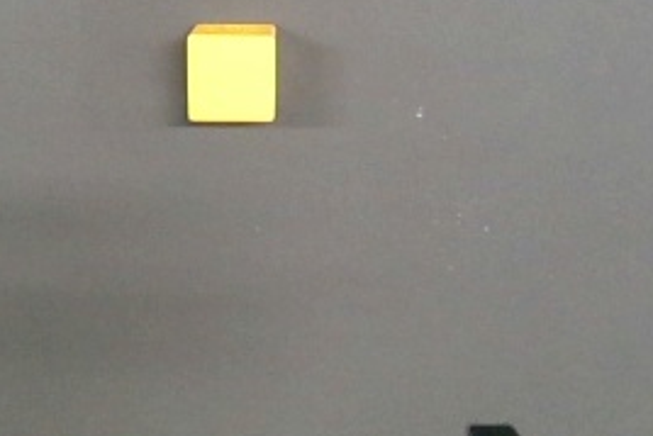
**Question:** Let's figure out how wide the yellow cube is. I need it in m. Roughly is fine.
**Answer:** 0.05 m.

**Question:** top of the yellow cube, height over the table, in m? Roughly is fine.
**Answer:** 0.05 m.

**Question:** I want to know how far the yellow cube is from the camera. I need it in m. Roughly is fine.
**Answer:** 0.54 m.

